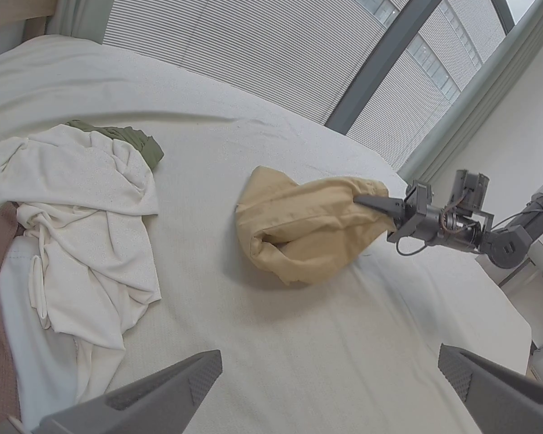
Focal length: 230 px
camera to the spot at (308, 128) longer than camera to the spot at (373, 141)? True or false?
false

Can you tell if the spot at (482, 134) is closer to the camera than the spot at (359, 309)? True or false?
false

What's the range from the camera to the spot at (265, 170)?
0.435 meters

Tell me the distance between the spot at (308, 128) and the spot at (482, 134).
1.622 meters

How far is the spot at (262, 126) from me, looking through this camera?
0.710 meters

